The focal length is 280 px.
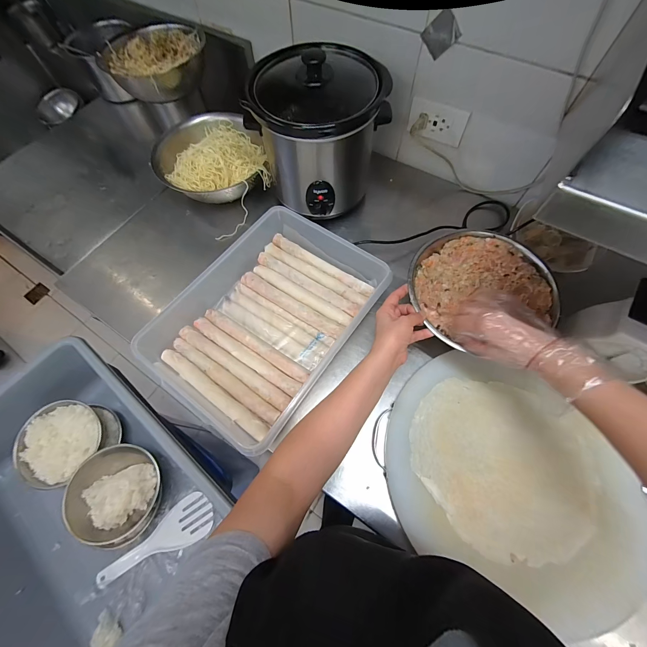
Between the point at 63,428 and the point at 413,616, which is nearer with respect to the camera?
the point at 413,616

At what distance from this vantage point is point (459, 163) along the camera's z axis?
61.3 cm

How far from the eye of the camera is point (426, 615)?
17.9cm

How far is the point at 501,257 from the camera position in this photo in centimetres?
48.9

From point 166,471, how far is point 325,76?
2.830 feet

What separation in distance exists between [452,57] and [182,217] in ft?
2.00

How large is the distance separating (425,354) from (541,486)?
244 mm

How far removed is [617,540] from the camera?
37.6 cm

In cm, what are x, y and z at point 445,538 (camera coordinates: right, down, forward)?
(16.6, 29.2, 38.4)

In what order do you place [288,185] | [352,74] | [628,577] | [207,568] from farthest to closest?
[288,185] > [352,74] > [628,577] > [207,568]

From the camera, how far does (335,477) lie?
43.2cm

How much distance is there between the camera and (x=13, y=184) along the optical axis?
0.69 m

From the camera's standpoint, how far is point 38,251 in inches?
25.08

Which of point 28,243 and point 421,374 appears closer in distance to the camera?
point 421,374

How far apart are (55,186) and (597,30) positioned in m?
1.10

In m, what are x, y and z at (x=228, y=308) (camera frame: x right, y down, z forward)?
(-0.178, -0.028, 0.531)

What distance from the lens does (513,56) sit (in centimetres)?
44.9

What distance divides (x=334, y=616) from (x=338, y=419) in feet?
0.61

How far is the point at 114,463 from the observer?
615mm

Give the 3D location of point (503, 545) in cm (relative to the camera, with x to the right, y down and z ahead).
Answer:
(24.0, 29.7, 37.9)

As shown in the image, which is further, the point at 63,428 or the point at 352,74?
the point at 63,428

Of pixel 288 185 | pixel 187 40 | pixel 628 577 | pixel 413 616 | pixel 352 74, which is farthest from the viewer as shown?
pixel 187 40

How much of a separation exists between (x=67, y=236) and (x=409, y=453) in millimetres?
872
